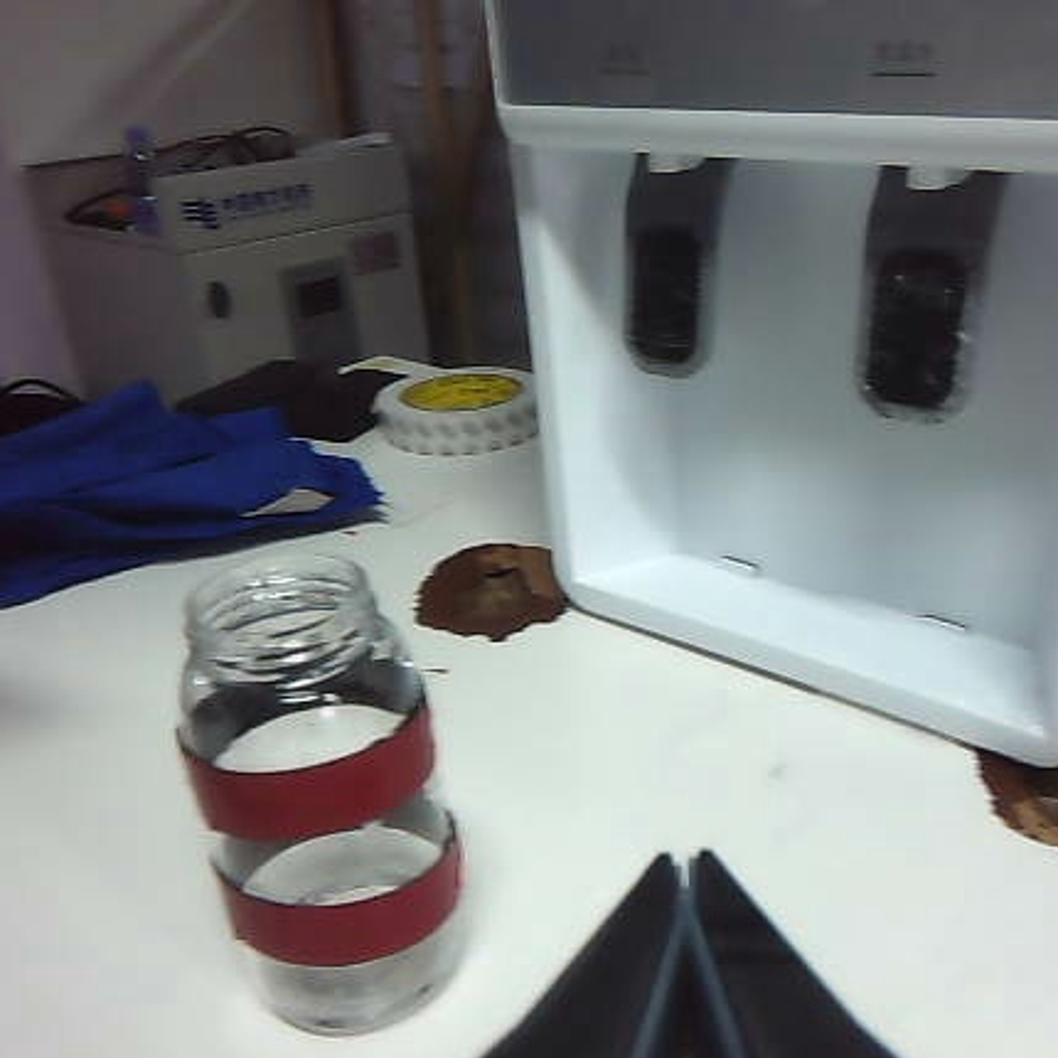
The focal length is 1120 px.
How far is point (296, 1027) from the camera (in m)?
0.33
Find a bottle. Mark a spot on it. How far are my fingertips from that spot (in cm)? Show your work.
Where the fingertips would meet: at (559, 1024), depth: about 9.6 cm
Bottle: at (308, 751), depth: about 27.9 cm
Forward = object depth - fingertip depth = 27.9 - 9.6 = 18.3 cm
Right of the fingertips: about -7.9 cm
Down from the fingertips: about 0.3 cm
Straight-line distance = sqrt(forward^2 + right^2 + down^2) = sqrt(18.3^2 + (-7.9)^2 + 0.3^2) = 19.9 cm
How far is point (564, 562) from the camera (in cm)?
52.6
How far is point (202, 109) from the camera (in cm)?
208.1
